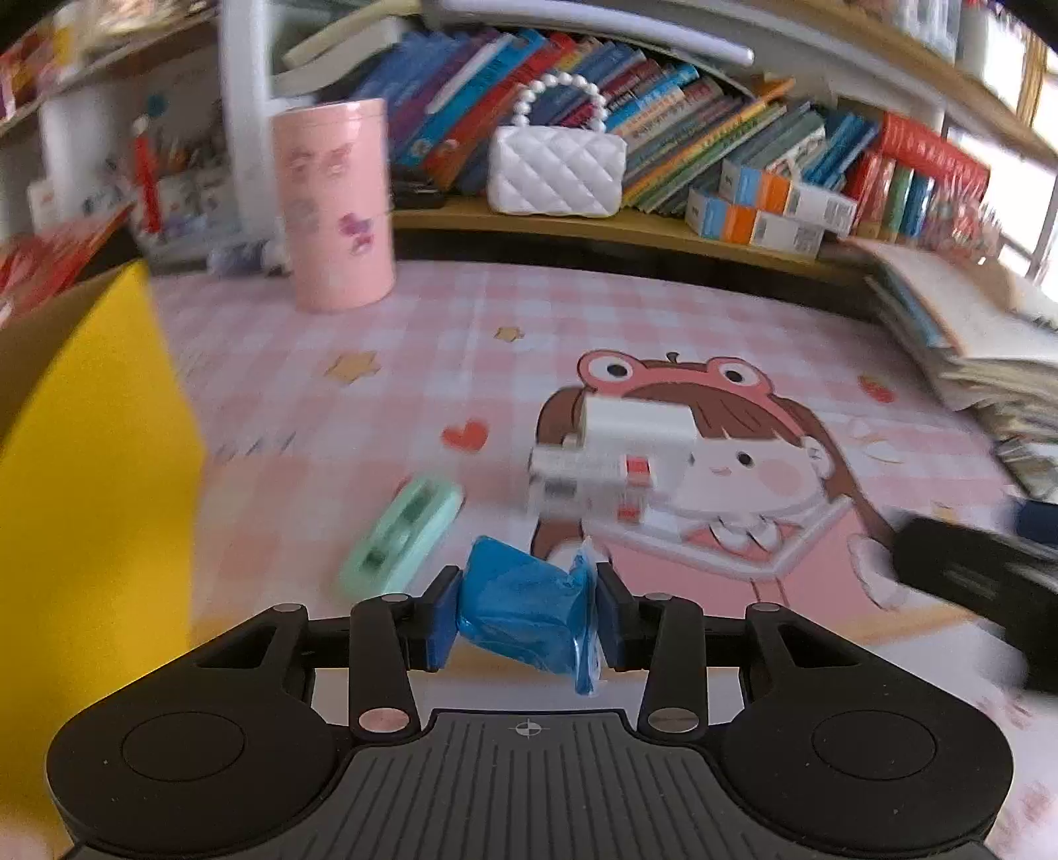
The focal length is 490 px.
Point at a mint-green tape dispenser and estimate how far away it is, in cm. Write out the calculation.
Pixel: (404, 536)
Edges: (374, 524), (425, 559)
Size in the image = sqrt((425 - 374)^2 + (559 - 524)^2) = 62 px
Real size: about 2.6 cm
Depth = focal length * real size / size in the image = 490 * 2.6 / 62 = 20.5 cm
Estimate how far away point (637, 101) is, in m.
0.388
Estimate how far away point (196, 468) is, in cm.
21.9
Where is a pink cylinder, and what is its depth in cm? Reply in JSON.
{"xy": [338, 206], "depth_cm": 29.8}
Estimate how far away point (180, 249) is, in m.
0.474
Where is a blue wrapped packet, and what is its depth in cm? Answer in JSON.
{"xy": [523, 609], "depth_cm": 12.4}
